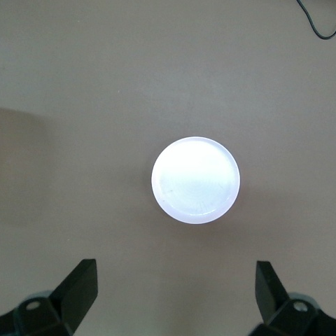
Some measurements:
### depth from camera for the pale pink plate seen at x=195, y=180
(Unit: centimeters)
Around 57.8 centimeters

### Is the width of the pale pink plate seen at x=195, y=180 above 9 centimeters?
Yes

